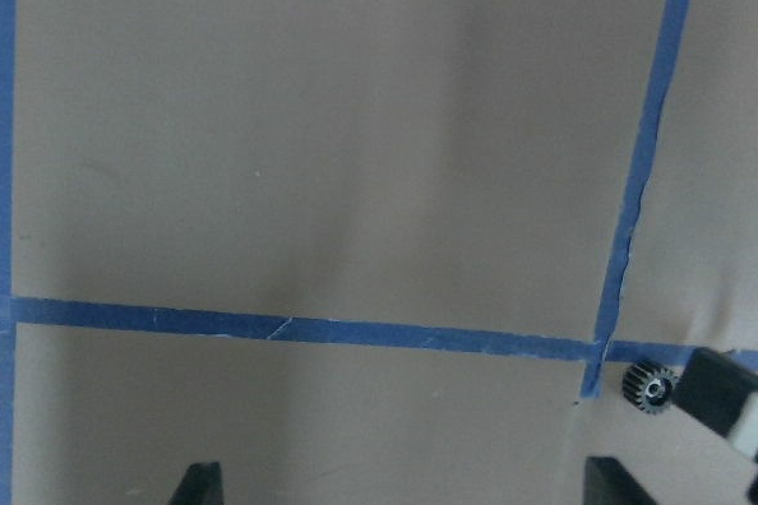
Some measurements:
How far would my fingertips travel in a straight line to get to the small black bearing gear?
15.2 cm
